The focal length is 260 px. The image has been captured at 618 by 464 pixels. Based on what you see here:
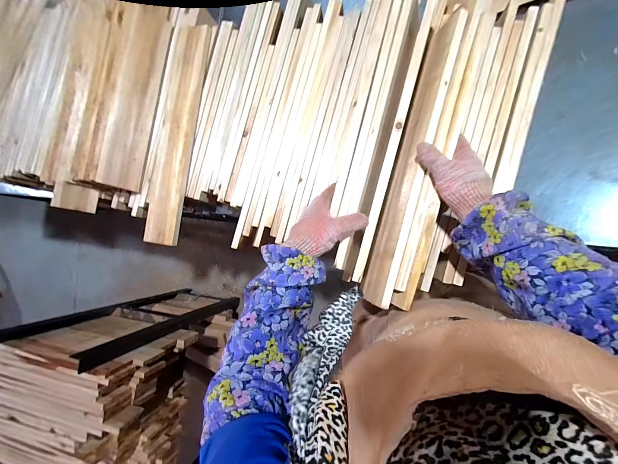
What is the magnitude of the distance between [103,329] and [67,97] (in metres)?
0.69

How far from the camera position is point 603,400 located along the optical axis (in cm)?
15.6

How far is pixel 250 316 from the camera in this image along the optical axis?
357mm

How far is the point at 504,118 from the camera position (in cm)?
46.0

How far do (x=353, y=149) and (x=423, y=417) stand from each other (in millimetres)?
372

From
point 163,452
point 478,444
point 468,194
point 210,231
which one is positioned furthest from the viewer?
point 210,231

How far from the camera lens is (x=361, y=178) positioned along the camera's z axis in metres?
0.43

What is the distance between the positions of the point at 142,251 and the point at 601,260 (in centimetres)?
166.6

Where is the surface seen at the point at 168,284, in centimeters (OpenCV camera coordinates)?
(-76.7, 28.8, 142.4)

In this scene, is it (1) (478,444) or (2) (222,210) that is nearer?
(1) (478,444)

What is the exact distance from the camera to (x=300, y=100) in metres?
0.54

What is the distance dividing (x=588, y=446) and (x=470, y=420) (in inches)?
2.18

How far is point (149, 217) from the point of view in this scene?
0.57 metres

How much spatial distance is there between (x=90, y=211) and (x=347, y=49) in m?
0.67

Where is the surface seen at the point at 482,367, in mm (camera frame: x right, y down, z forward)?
(100, 78, 151)

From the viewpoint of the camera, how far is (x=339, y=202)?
43.8 cm

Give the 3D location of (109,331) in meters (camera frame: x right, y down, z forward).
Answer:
(-0.654, 0.325, 0.857)

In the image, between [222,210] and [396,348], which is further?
[222,210]

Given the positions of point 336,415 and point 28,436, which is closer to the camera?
point 336,415

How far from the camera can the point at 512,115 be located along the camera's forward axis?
460 millimetres

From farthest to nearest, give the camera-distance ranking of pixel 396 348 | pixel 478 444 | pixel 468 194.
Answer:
1. pixel 468 194
2. pixel 396 348
3. pixel 478 444

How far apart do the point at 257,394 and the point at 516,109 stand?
1.990 feet

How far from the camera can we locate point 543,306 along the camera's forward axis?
30.4cm
